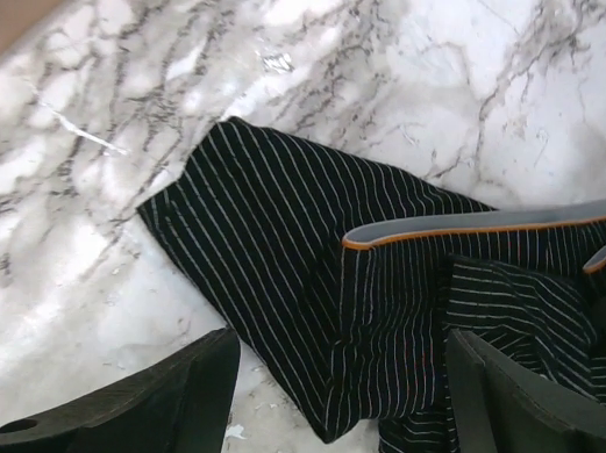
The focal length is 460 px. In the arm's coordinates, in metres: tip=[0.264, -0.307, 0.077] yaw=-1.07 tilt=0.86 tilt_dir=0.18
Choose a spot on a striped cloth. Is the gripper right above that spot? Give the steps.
Striped cloth: pixel (300, 237)
Spot straight below the gripper: (310, 323)
Gap right in the image ~ -0.003 m
Gap up in the image ~ 0.036 m
Image right, in the arm's axes = (cos(yaw), sin(yaw)) = (cos(-1.07), sin(-1.07)) = (0.480, -0.877)
Image up, in the arm's axes = (-sin(yaw), cos(yaw)) = (0.877, 0.480)
Move = gap right * image right + gap up * image up = -0.003 * (0.480, -0.877) + 0.036 * (0.877, 0.480) = (0.030, 0.020) m
New position = tip + move = (0.264, -0.307) + (0.030, 0.020) = (0.294, -0.287) m
Length of the move = sqrt(0.030**2 + 0.020**2) = 0.036 m
Lined up (within 0.02 m)? 0.036 >= 0.02, so no
